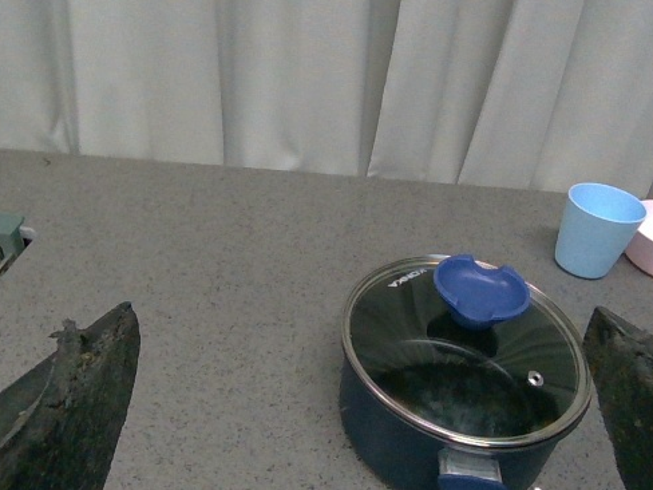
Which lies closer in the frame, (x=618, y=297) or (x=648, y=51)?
(x=618, y=297)

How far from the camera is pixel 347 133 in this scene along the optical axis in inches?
27.40

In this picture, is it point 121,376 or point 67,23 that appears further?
point 67,23

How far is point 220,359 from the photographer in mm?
449

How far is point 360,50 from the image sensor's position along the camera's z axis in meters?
0.627

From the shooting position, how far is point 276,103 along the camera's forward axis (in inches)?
26.98

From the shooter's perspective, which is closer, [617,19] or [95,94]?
[617,19]

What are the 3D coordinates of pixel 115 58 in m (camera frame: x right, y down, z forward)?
(-0.264, -0.234, 0.649)

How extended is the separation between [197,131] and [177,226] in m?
0.163

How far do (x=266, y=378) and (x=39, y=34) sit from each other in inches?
20.65

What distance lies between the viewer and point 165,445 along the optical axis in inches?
14.93

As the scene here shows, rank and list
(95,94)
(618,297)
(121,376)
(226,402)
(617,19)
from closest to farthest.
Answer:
(121,376) < (226,402) < (618,297) < (617,19) < (95,94)

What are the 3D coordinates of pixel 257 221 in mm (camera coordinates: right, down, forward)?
(-81, -28, 627)

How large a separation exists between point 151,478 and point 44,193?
426 mm

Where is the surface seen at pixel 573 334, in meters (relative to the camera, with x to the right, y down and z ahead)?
(0.172, 0.062, 0.379)

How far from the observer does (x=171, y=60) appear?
0.647 metres

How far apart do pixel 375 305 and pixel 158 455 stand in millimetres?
184

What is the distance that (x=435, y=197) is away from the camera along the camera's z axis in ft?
2.326

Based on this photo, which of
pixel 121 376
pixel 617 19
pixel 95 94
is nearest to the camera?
pixel 121 376

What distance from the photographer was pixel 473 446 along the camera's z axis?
30.7 centimetres

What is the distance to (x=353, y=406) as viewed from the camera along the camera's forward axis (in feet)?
1.176

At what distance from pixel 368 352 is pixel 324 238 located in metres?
0.271

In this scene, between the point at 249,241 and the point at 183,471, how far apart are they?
27.8 cm
